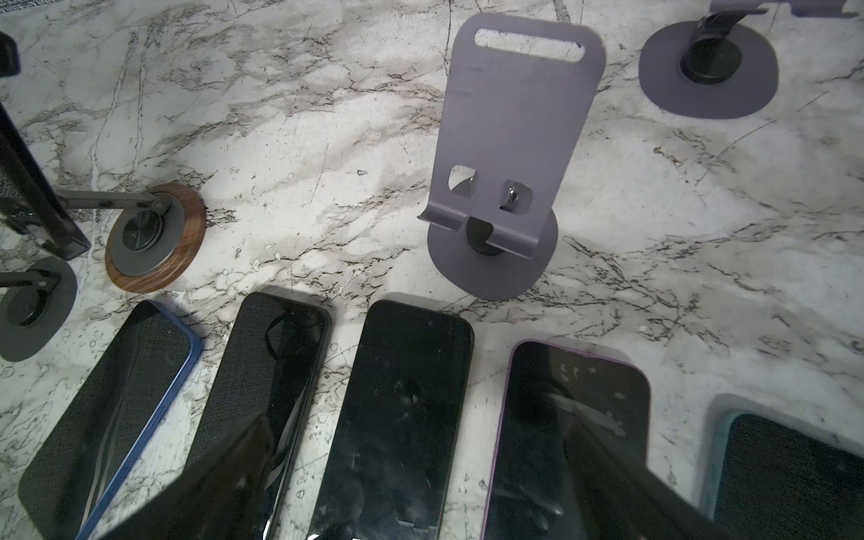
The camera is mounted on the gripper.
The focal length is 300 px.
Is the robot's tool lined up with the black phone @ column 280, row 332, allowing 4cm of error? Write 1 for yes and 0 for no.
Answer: 0
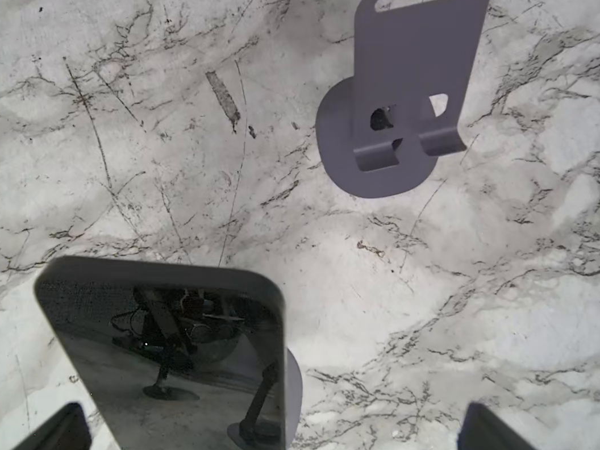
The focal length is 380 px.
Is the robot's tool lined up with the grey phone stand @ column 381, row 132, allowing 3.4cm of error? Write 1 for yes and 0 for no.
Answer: 0
